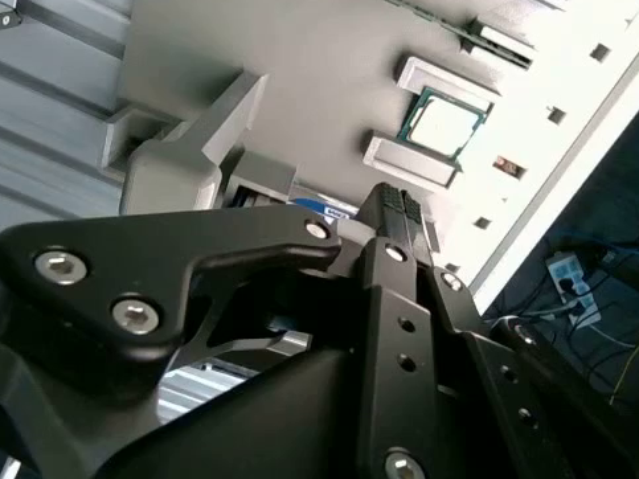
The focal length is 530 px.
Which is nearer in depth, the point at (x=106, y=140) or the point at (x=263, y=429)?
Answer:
the point at (x=263, y=429)
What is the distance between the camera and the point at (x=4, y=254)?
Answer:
about 2.8 inches
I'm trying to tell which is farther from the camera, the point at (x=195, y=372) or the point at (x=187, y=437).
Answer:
the point at (x=195, y=372)
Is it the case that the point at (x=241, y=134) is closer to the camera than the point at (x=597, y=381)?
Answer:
yes
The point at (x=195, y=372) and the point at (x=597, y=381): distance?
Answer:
about 53.2 inches
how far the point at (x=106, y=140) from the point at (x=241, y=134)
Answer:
about 2.9 inches
